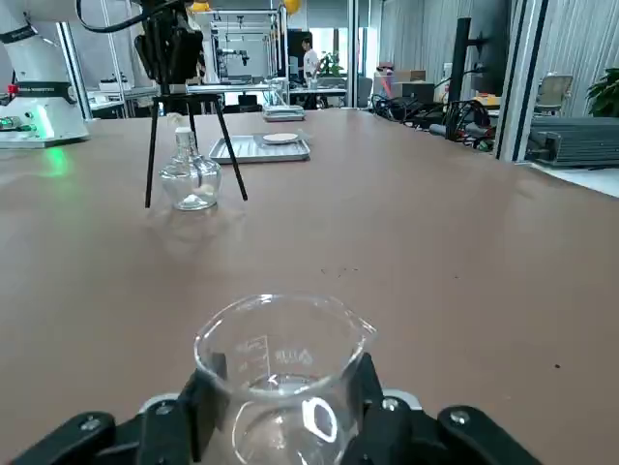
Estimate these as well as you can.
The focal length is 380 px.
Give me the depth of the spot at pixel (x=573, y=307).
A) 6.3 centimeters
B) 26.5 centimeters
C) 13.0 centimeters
B
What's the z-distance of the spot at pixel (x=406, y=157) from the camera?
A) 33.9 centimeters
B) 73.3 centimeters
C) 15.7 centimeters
B
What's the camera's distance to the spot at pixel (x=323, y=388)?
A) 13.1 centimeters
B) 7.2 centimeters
A
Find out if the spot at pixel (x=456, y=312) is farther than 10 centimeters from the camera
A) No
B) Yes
B
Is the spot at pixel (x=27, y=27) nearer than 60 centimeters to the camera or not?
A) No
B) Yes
A
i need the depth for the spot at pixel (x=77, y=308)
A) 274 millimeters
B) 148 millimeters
A
